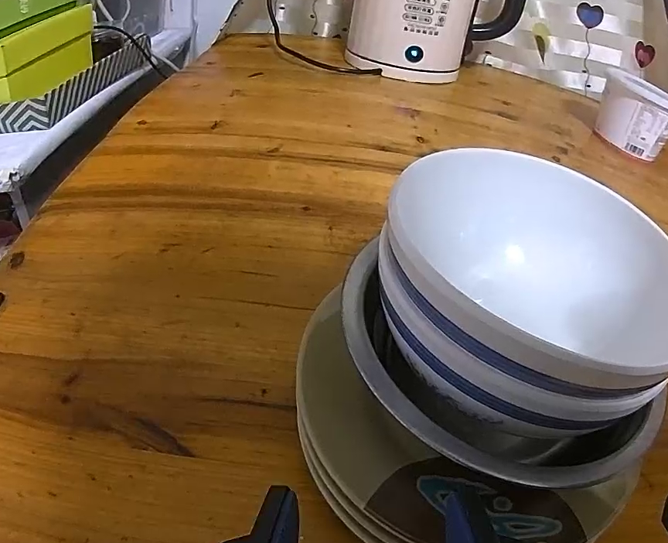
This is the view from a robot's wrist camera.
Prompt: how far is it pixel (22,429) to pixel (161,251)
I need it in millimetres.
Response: Straight line: 130 millimetres.

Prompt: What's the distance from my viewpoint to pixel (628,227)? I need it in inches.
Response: 6.4 inches or so.

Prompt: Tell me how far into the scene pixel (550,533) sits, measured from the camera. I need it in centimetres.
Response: Estimated at 13.1 centimetres.

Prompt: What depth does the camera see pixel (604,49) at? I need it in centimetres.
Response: Pixel (604,49) sits about 65.1 centimetres away.

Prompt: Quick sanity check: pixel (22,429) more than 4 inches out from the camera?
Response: Yes.

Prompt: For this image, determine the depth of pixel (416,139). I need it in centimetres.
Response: It's roughly 40.8 centimetres from the lens.

